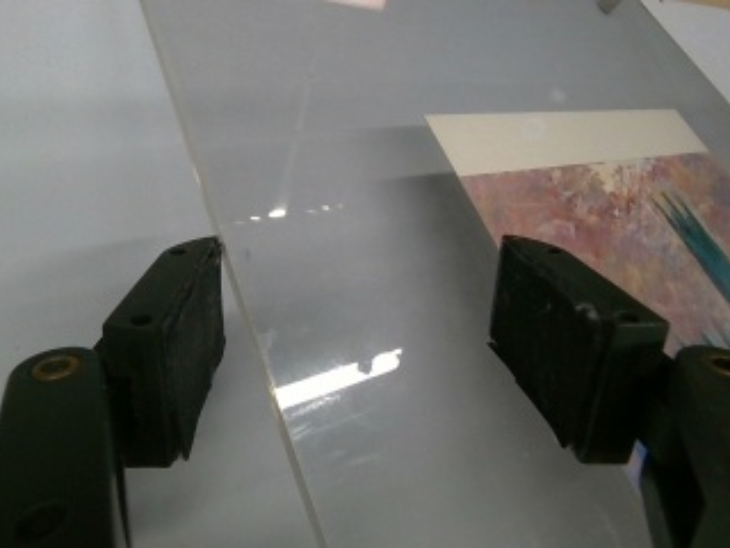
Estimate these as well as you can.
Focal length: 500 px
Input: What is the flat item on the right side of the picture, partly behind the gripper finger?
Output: It is a sheet or card bearing a colourful, painterly image.
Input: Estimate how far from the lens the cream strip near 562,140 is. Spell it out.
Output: one hundred sixty-five millimetres
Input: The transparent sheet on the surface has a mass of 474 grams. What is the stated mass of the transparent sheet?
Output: The stated mass of the transparent sheet is 474 grams.
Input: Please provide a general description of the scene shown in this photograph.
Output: Two gripper fingers extend into the view above a smooth, pale grey surface. A clear, glossy sheet lies on the surface and reflects bright light. At the right, there is a flat printed or painted item with a colourful, brushstroke-like design.
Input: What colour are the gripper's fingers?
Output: Black.
